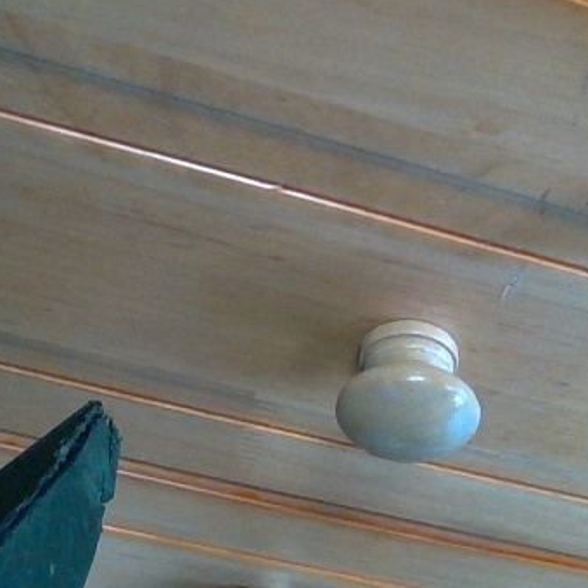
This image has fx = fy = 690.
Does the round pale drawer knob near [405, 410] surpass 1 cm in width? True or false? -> True.
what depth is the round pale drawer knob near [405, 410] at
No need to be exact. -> Roughly 12 cm.
